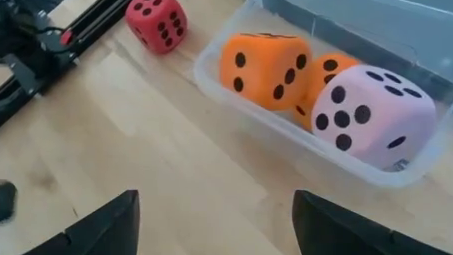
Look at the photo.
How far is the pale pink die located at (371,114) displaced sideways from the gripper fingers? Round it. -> 6 in to the right.
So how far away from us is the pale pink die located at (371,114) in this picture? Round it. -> Roughly 11 in.
